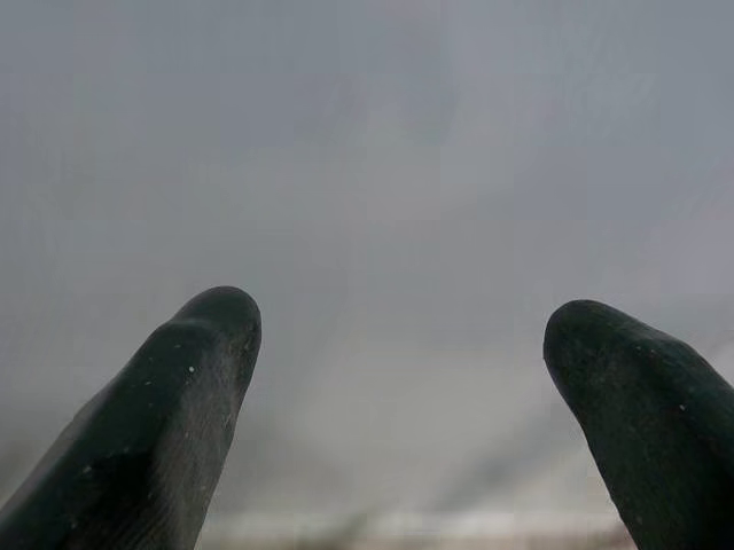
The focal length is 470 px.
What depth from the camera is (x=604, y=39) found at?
0.564ft

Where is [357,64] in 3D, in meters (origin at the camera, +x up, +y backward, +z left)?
(0.078, -0.172, 0.006)

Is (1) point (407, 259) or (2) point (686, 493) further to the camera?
(1) point (407, 259)

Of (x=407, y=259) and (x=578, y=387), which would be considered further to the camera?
(x=407, y=259)

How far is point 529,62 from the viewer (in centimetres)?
17.7

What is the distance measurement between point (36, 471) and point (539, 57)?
191 mm

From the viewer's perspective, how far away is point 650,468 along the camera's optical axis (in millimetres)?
68

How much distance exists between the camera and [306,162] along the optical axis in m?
0.20

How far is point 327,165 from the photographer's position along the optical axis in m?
0.20

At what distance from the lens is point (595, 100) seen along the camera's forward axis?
191 mm

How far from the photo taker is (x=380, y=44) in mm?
167

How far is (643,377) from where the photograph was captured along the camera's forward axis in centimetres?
7.0

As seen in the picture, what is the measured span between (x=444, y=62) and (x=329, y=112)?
48 mm

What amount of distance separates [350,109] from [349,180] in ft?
0.12

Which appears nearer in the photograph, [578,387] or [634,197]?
[578,387]

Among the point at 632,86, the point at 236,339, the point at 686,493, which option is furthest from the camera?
the point at 632,86

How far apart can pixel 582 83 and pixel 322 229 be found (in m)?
0.13

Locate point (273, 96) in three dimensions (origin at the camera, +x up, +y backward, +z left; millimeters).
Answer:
(68, -178, 38)

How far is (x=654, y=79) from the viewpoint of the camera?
7.31 inches

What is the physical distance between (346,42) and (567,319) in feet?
0.41

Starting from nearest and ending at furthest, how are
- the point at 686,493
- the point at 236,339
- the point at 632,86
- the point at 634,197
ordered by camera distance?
the point at 686,493, the point at 236,339, the point at 632,86, the point at 634,197

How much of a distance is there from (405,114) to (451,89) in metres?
0.02

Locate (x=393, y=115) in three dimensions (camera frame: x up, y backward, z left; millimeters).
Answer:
(65, -189, -8)
